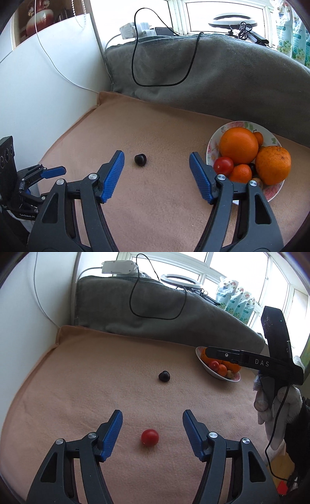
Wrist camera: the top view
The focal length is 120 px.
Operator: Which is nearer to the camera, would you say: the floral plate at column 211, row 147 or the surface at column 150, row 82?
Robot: The floral plate at column 211, row 147.
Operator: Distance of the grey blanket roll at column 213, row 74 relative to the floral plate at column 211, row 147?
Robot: 13.4 centimeters.
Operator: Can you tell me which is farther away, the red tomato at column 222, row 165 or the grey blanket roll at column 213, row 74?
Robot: The grey blanket roll.
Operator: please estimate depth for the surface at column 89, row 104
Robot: 41.0 centimeters.
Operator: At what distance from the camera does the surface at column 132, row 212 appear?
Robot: 15.2 centimeters.
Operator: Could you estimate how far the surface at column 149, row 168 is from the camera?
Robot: 21.5 centimeters.
